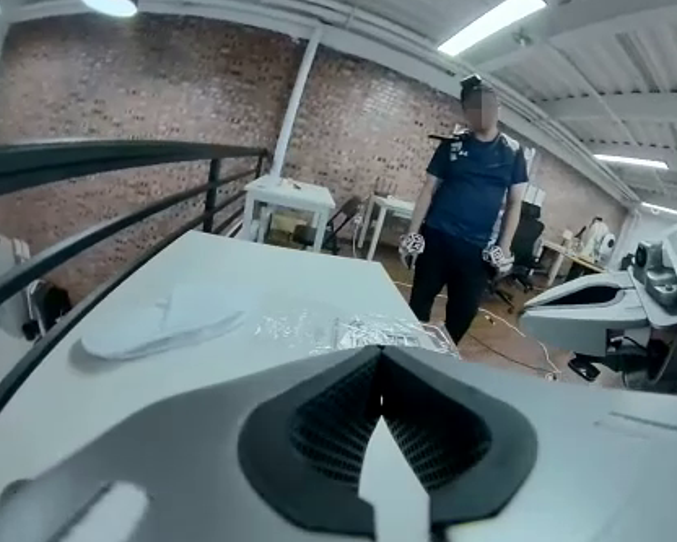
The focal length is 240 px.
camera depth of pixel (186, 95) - 2.24 meters.
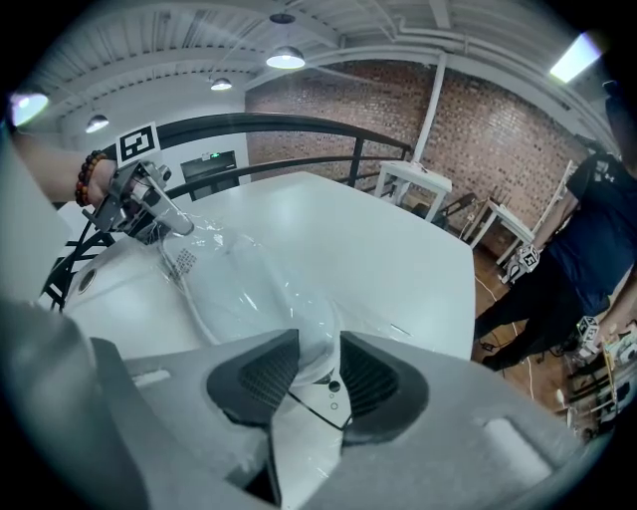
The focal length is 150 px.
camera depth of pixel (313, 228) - 0.27 meters.
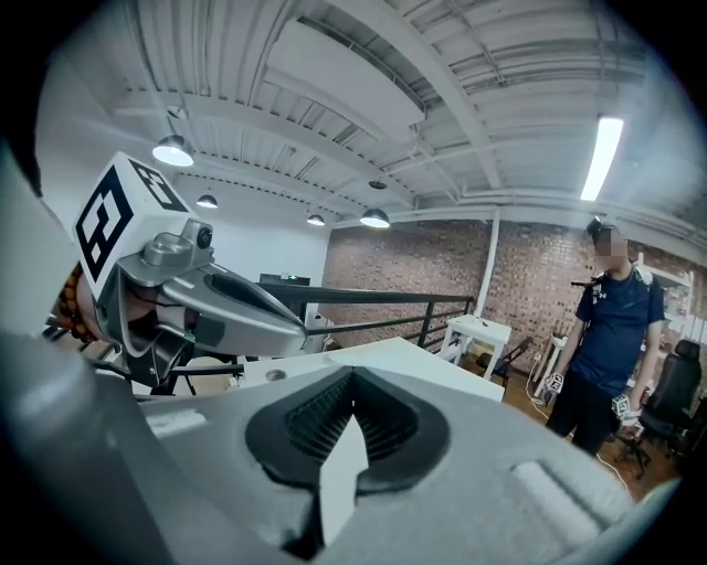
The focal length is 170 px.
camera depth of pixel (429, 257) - 3.23 meters.
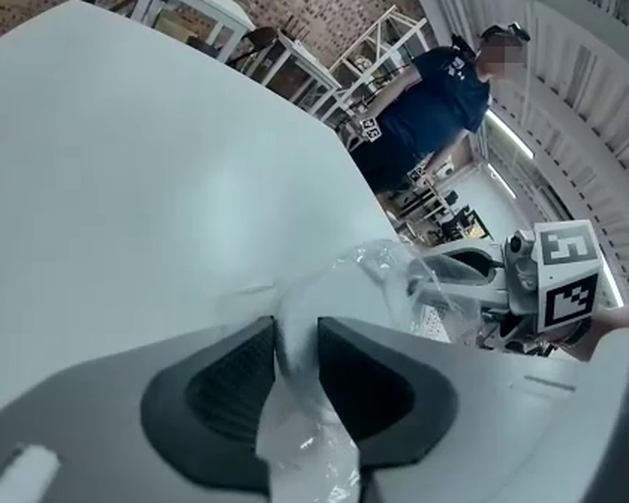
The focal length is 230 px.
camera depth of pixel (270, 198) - 0.22 meters.
